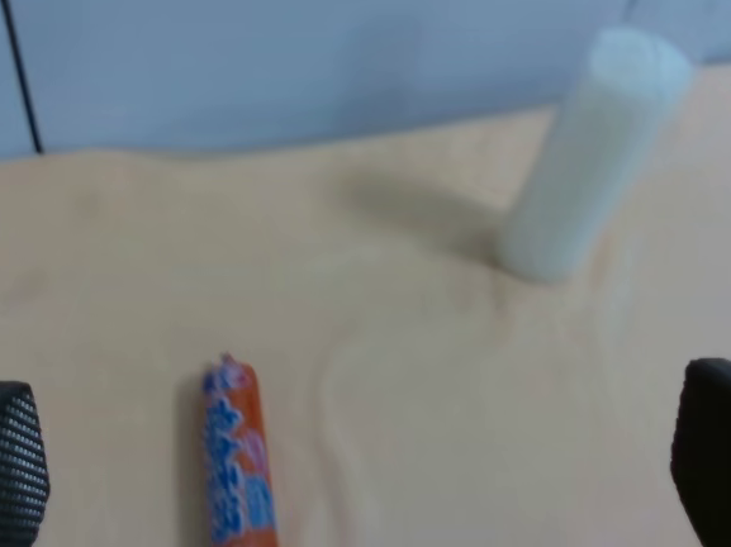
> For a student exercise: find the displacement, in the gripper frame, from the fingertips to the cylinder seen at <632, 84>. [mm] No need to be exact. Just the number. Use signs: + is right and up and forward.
128, 3, 239
